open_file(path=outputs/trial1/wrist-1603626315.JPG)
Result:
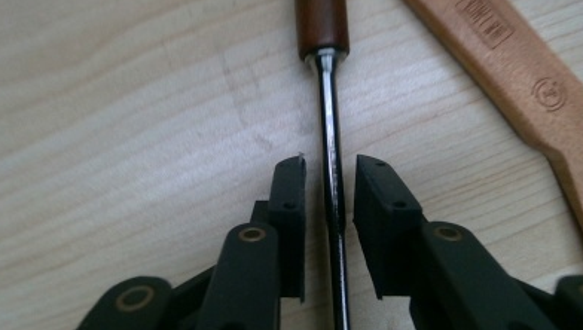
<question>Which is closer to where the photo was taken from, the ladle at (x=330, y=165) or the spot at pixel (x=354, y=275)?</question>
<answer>the ladle at (x=330, y=165)</answer>
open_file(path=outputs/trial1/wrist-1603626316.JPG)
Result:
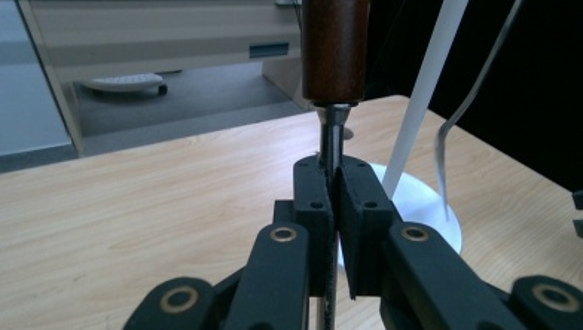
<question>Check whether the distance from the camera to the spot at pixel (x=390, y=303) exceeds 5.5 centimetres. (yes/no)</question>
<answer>yes</answer>
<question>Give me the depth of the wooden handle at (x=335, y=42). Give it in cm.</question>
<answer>8.8 centimetres</answer>
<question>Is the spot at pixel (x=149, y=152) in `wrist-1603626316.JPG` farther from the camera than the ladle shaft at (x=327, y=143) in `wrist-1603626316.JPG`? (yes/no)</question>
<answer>yes</answer>
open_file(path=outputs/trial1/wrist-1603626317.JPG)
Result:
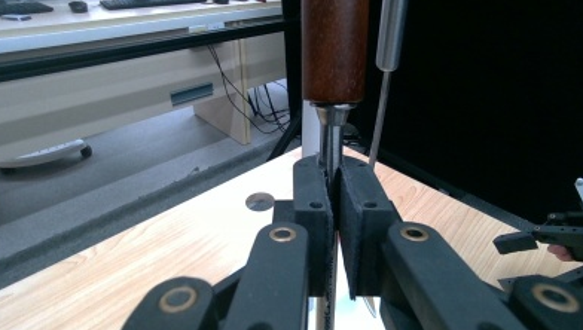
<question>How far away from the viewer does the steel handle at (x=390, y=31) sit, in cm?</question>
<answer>19.7 centimetres</answer>
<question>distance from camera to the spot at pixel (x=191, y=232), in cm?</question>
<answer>48.6 centimetres</answer>
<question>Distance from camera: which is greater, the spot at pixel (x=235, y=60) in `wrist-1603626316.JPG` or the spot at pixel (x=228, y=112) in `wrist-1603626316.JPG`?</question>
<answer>the spot at pixel (x=228, y=112) in `wrist-1603626316.JPG`</answer>
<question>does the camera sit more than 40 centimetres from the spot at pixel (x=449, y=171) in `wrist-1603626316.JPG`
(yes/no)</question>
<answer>yes</answer>
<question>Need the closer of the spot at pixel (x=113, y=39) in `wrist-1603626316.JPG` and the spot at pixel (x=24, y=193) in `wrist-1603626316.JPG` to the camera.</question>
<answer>the spot at pixel (x=24, y=193) in `wrist-1603626316.JPG`</answer>
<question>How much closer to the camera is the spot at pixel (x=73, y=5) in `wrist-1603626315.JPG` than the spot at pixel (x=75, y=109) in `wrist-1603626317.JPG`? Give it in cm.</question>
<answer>108.8 centimetres</answer>
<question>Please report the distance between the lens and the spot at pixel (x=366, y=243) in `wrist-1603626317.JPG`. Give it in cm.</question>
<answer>7.8 centimetres</answer>
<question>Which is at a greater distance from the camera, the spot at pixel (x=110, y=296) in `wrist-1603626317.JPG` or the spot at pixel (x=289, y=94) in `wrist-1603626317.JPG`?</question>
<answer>the spot at pixel (x=289, y=94) in `wrist-1603626317.JPG`</answer>
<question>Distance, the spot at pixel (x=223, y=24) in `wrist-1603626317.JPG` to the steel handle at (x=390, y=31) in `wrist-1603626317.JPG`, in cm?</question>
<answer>137.0 centimetres</answer>
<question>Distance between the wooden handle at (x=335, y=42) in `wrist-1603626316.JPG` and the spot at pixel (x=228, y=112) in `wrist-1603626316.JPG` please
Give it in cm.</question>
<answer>174.6 centimetres</answer>
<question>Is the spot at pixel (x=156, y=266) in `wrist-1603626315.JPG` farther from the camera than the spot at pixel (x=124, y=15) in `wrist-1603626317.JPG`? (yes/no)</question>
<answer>no</answer>
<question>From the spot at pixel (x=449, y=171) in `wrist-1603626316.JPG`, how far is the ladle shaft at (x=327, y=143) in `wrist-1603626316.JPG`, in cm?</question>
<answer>49.6 centimetres</answer>
